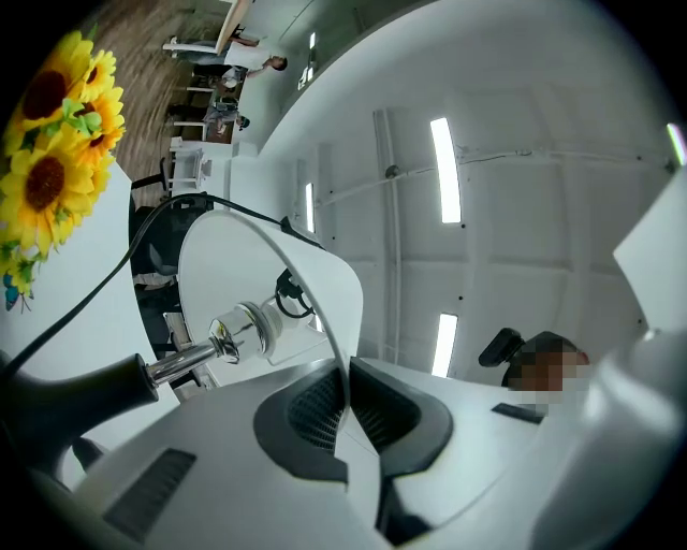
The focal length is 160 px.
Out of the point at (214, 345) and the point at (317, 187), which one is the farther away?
the point at (317, 187)
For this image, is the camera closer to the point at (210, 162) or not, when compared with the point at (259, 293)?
nope
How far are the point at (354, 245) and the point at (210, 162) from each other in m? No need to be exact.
3.6 m
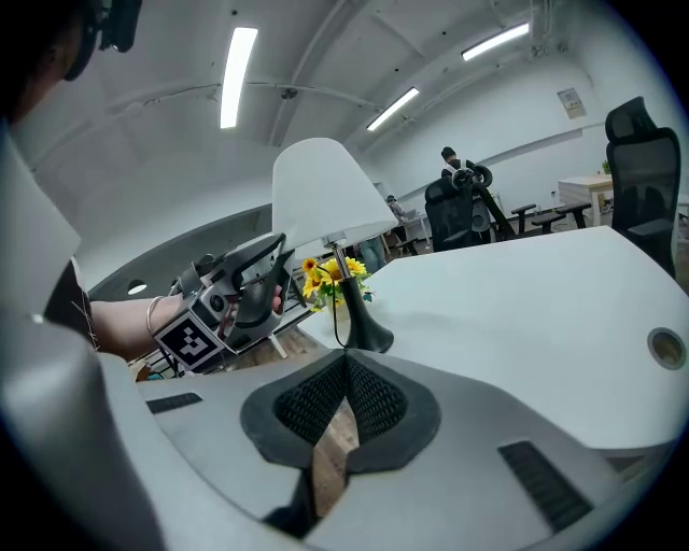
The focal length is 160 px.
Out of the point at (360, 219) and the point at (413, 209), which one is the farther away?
the point at (413, 209)
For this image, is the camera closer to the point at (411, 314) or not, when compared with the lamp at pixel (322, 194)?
nope
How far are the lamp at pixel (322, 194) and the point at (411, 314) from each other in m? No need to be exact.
0.3 m
